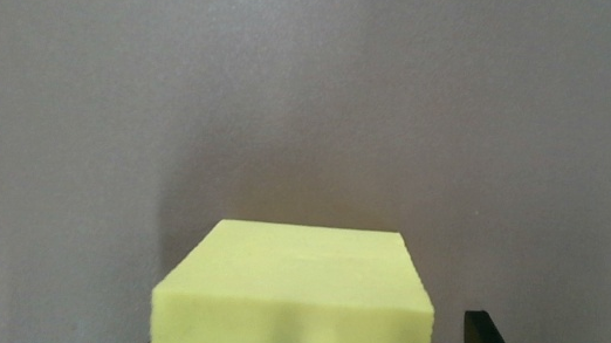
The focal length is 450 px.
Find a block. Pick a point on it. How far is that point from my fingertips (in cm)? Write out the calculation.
Where the fingertips would meet: at (331, 320), depth ≈ 16.4 cm
Block: at (292, 329), depth ≈ 9.8 cm
Ahead = object depth − fingertip depth = 9.8 − 16.4 = -6.6 cm
Right of the fingertips ≈ -0.4 cm
Down from the fingertips ≈ -2.2 cm
Total distance = √(ahead² + right² + down²) = √((-6.6)² + (-0.4)² + (-2.2)²) = 7.0 cm
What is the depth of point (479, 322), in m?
0.137
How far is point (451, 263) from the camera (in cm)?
16.5
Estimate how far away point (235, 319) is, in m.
0.098
